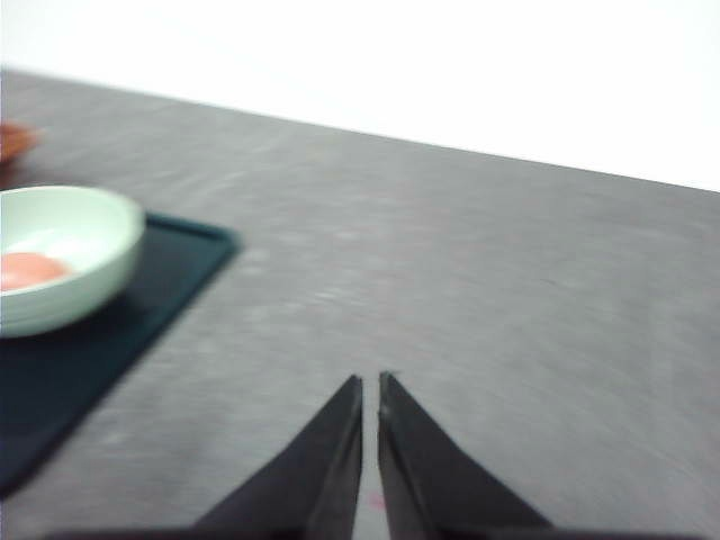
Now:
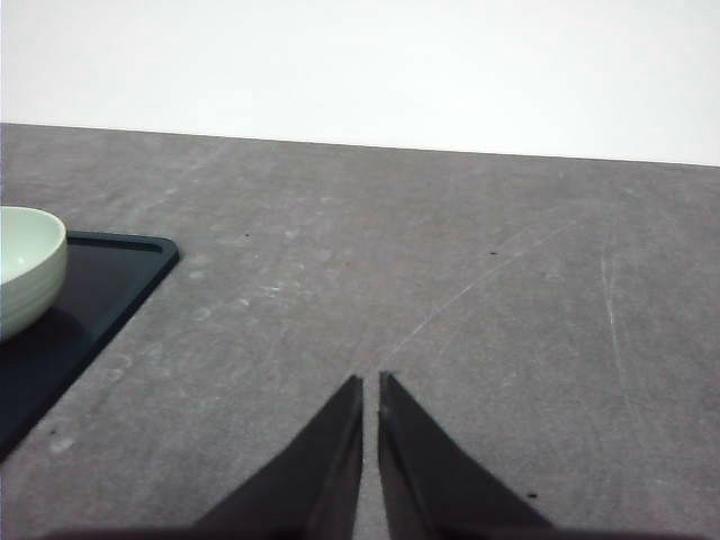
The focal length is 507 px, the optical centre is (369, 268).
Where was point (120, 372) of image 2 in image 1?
[172, 367]
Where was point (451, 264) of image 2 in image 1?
[504, 290]
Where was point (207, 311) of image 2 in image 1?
[260, 311]
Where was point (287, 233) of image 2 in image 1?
[343, 235]
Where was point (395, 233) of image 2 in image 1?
[450, 247]
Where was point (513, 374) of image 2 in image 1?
[555, 424]
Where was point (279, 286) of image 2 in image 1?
[330, 292]
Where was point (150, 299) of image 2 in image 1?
[206, 292]
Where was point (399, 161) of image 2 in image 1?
[463, 164]
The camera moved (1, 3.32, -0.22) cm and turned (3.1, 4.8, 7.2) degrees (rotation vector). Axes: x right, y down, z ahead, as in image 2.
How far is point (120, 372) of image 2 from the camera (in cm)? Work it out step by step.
In image 1: (172, 367)
Lens distortion: small
With the camera's turn undone = (172, 367) rotated by (-3.1, -4.8, -7.2) degrees = (135, 428)
Parallax in y = 428 − 372 = 56 px
Pixels from centre = 428 − 268 = 160 px
Depth = (focal length × move down − pixels from centre × move ahead) ÷ parallax = (507 × 3.32 − 160 × (-0.22)) ÷ 56 = (1683.24 − (-35.2)) ÷ 56 = 1718.44 ÷ 56 = 30.7 cm
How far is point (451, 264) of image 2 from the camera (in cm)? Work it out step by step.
In image 1: (504, 290)
Lens distortion: small
With the camera's turn undone = (504, 290) rotated by (-3.1, -4.8, -7.2) degrees = (463, 303)
Parallax in y = 303 − 264 = 39 px
Pixels from centre = 303 − 268 = 35 px
Depth = (focal length × move down − pixels from centre × move ahead) ÷ parallax = (507 × 3.32 − 35 × (-0.22)) ÷ 39 = (1683.24 − (-7.7)) ÷ 39 = 1690.94 ÷ 39 = 43.4 cm
